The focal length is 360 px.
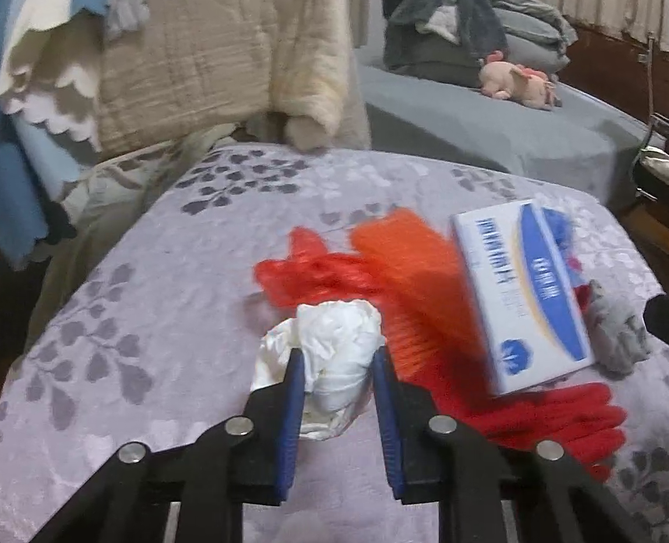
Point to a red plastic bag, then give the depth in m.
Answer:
[307,274], 0.201 m

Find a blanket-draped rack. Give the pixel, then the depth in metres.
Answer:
(164,45), 0.344 metres

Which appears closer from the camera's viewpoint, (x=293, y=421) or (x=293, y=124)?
(x=293, y=421)

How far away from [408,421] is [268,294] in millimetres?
143

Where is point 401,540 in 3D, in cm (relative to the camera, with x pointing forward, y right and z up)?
(13.4, 3.2, -13.0)

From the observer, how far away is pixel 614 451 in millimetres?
153

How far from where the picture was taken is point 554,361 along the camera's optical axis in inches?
5.87

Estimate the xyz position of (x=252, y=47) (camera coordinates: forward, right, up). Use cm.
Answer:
(41.3, -11.4, 30.9)

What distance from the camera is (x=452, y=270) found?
9.40 inches

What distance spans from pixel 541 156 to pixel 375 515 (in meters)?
0.817

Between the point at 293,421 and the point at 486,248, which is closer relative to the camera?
the point at 293,421

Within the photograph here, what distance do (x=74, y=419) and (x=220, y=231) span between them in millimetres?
206

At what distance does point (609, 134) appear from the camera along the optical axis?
1017 mm

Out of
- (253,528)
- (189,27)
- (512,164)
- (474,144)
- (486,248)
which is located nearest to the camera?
(253,528)

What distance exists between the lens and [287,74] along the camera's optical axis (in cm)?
46.1

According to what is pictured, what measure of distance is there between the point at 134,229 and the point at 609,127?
5.576ft

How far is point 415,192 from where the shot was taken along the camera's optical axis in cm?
38.6

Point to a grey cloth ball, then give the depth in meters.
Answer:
(619, 336), 0.192 meters

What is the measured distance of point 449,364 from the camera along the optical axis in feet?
0.634

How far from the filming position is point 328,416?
124 mm
